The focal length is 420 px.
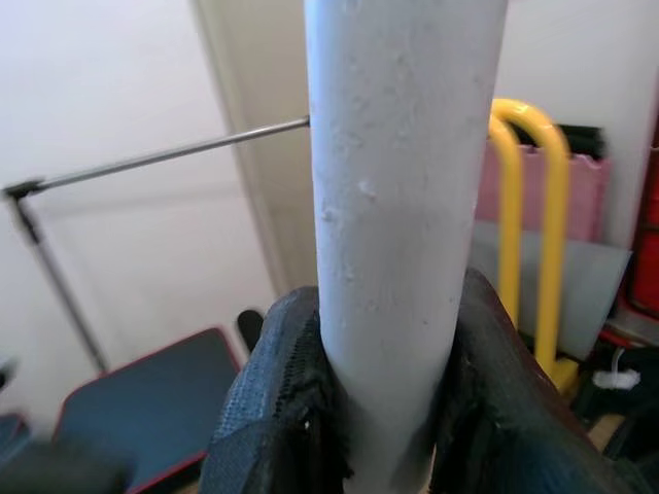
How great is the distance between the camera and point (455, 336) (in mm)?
70

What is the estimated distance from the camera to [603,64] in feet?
2.755

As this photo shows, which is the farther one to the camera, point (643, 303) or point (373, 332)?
point (643, 303)

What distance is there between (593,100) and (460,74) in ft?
3.373

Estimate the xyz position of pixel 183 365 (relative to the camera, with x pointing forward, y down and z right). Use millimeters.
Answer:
(801, 235, -283)

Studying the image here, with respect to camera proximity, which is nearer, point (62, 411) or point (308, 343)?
point (308, 343)

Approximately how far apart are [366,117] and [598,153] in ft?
3.404

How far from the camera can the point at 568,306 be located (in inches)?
33.38

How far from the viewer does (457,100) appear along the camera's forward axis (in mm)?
54

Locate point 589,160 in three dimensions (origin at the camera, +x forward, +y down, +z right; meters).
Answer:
(0.900, -0.183, 0.563)

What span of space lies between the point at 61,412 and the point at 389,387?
89.0cm

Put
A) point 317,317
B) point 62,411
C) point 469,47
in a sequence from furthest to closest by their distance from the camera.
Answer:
point 62,411
point 317,317
point 469,47

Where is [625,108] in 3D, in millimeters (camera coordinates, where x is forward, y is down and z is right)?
(836, -275, 596)

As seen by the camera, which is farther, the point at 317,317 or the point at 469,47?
the point at 317,317

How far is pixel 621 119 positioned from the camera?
849mm

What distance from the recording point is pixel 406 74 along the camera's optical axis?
0.052 meters

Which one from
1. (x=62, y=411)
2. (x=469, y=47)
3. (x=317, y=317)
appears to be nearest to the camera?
(x=469, y=47)

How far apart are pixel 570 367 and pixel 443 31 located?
1.073 meters

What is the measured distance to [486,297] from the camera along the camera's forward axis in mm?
76

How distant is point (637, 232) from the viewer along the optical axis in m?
0.852

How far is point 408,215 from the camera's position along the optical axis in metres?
0.057

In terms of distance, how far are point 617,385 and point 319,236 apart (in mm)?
1070

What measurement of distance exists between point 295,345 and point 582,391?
1066mm
